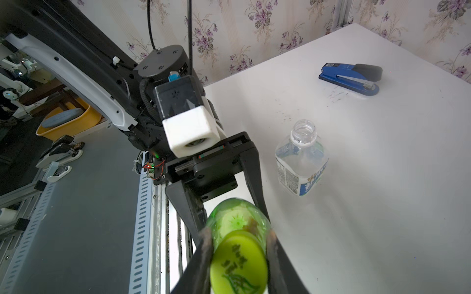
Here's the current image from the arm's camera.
1. Estimate the distance from the fingertips to the yellow-green cap.
A. 6.3 centimeters
B. 2.2 centimeters
C. 3.7 centimeters
B
